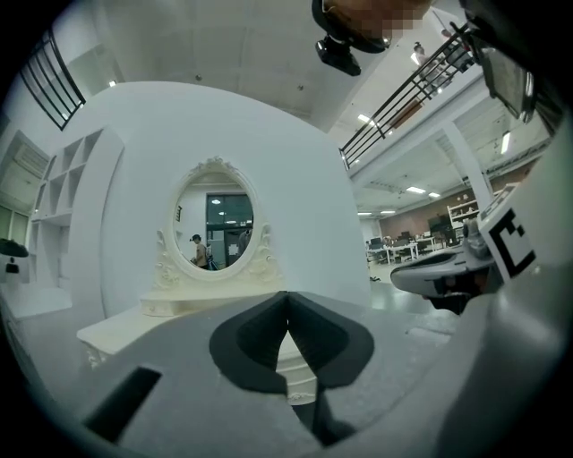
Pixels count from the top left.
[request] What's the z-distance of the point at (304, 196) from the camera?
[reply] The camera is 90.2 centimeters from the point at (304, 196).
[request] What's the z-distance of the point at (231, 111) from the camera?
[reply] The camera is 88.9 centimeters from the point at (231, 111).
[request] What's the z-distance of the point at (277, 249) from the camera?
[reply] The camera is 76.1 centimeters from the point at (277, 249).
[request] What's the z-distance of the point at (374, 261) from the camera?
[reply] The camera is 585.8 centimeters from the point at (374, 261).
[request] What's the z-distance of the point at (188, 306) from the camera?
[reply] The camera is 49.3 centimeters from the point at (188, 306).
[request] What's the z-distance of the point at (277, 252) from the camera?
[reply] The camera is 75.6 centimeters from the point at (277, 252).
